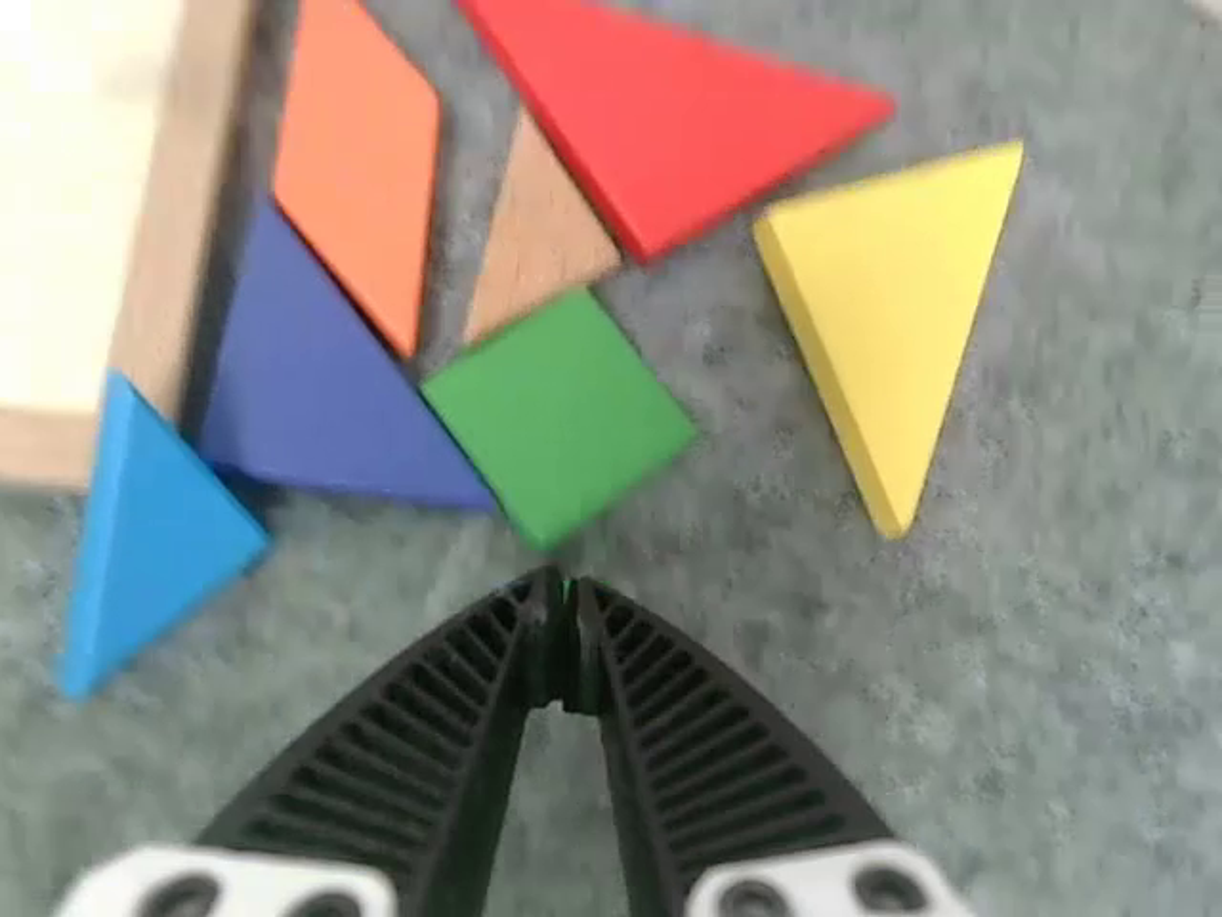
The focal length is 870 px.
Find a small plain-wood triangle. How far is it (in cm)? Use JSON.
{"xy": [535, 237], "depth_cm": 15.4}
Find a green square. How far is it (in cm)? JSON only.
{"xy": [558, 409], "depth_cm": 14.8}
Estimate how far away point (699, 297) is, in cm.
16.9
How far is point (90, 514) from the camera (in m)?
0.12
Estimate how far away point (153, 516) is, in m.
0.12
